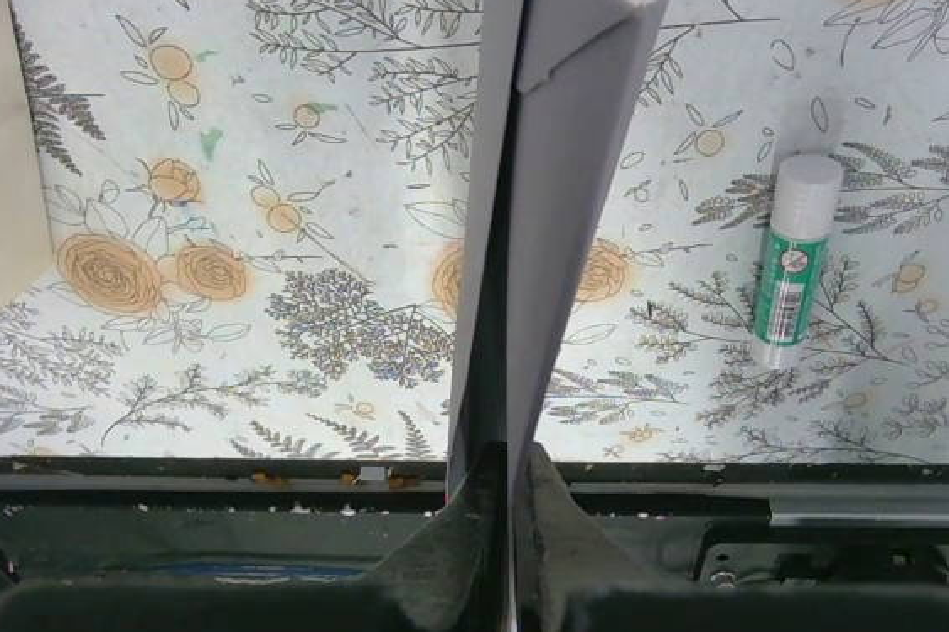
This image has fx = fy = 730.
- What's the grasp width for the glue stick (millimetres)? No need to be exact.
- Just about 19 millimeters.
- Between the glue stick at (811, 174) and the green label at (791, 257), what's the distance (millimetres)? No need to be exact.
- Roughly 29 millimeters.
- Depth to the green label, please. Use millimetres. No need to be exact.
- Maybe 248 millimeters.
